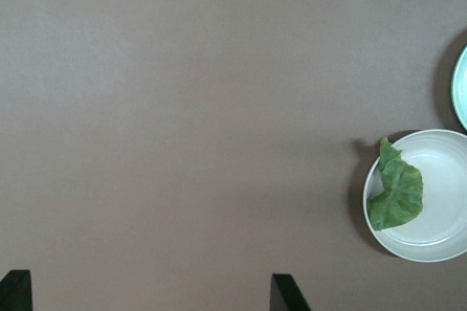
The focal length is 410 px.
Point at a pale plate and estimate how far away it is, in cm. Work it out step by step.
Pixel: (461, 175)
Opposite edges: (432, 130), (432, 261)
Apparent span = 261 − 130 = 131 px
Actual span ≈ 19.8 cm
Depth = focal length × actual span / apparent span = 410 × 19.8 / 131 = 62.0 cm
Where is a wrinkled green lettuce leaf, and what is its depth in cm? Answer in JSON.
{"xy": [396, 206], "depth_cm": 60.2}
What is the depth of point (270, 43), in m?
0.595
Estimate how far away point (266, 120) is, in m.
0.607
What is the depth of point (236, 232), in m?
0.628
